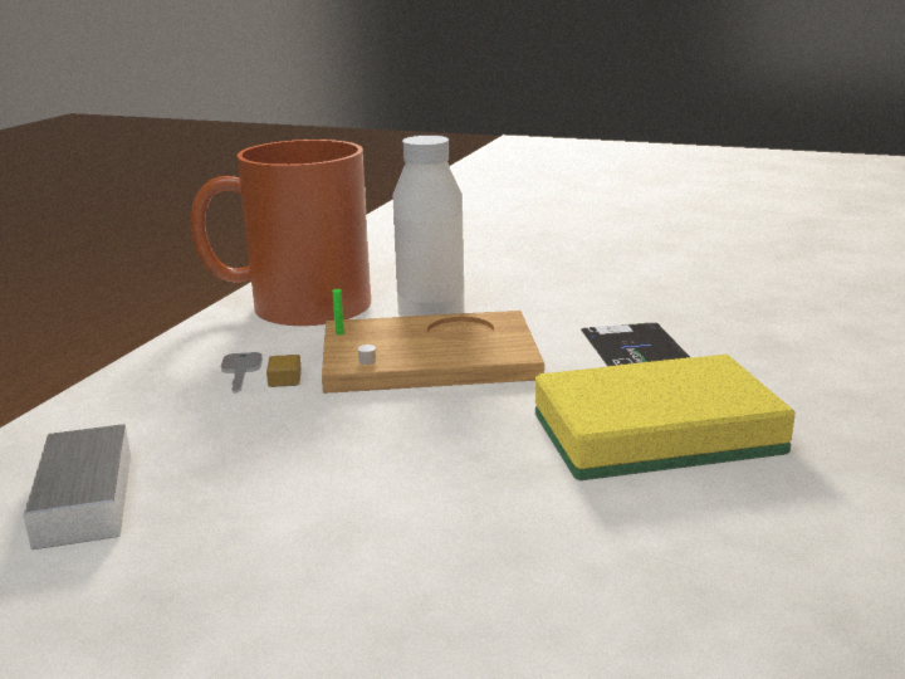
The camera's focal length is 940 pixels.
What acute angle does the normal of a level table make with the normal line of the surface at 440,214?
90°.
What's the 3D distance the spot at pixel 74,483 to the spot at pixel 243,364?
170 millimetres.
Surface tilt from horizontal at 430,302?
89°.
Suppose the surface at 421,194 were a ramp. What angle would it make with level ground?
66°.
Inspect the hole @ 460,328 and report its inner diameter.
43 millimetres.
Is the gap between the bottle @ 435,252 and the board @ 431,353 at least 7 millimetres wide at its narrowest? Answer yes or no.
Yes.
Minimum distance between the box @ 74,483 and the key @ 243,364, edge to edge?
80 millimetres.
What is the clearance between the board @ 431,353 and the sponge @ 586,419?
40 millimetres.
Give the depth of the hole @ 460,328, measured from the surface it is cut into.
4 millimetres.
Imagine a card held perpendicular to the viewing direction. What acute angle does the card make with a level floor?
67°.
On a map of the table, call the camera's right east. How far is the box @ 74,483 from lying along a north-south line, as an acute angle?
14°.
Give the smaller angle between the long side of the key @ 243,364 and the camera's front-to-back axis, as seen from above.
5°.
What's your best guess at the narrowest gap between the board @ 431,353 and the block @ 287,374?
14 millimetres.
